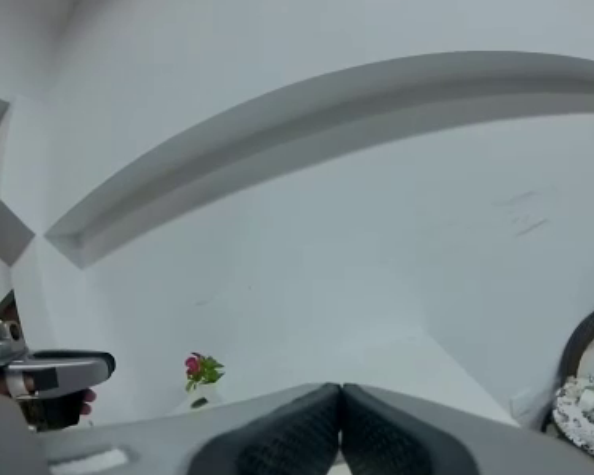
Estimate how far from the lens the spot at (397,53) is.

The distance from the camera to the spot at (397,53) is 50.4 cm.

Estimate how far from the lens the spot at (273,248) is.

The distance from the camera to the spot at (273,248) is 70.2 cm.

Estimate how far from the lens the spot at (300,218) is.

The distance from the camera to the spot at (300,218) is 69.0 cm.

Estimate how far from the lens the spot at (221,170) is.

The distance from the camera to the spot at (221,170) is 75.3 cm.

